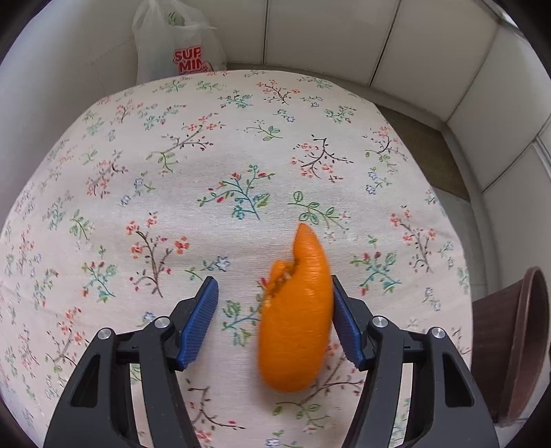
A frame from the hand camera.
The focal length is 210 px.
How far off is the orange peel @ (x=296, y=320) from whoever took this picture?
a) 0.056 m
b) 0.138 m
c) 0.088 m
c) 0.088 m
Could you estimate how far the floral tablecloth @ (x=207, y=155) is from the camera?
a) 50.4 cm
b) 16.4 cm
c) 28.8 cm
b) 16.4 cm
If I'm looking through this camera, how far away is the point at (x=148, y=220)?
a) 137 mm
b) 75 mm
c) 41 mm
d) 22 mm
a) 137 mm
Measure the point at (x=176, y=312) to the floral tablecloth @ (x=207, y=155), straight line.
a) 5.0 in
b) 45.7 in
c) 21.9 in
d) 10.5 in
a) 5.0 in
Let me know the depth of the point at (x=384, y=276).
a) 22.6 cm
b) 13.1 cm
b) 13.1 cm
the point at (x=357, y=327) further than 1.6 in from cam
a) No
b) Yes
b) Yes
